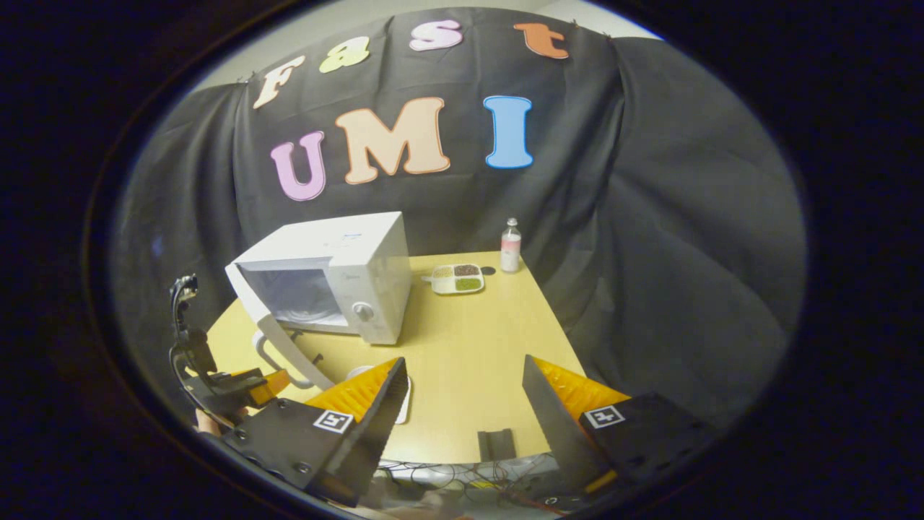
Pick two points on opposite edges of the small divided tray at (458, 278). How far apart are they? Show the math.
True size ≈ 17.9 cm
Edges: (428, 281), (484, 277)
Apparent size = sqrt((484 - 428)^2 + (281 - 277)^2) = 56 px
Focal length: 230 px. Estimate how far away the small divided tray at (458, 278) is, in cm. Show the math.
Distance = focal length * true size / apparent size = 230 * 17.9 / 56 = 73.5 cm
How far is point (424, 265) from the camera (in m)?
0.838
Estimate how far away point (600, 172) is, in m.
0.677
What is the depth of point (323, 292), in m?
0.630
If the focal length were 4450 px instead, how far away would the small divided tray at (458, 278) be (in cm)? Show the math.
Distance = focal length * true size / apparent size = 4450 * 17.9 / 56 = 1422.4 cm
